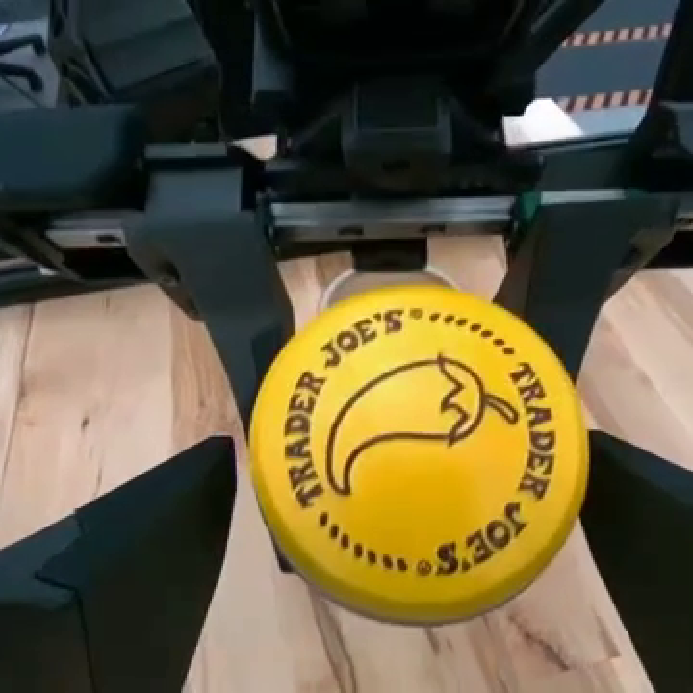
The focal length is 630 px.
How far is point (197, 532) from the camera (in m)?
0.085
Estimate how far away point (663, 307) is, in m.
0.394
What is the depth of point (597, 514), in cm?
9.7
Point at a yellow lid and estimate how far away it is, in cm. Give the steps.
Pixel: (420, 453)
Edges: (378, 287), (461, 619)
Apparent span = sqrt((461 - 378)^2 + (619 - 287)^2) = 342 px
Physical span ≈ 4.8 cm
Depth = focal length * physical span / apparent span = 630 * 4.8 / 342 = 8.8 cm
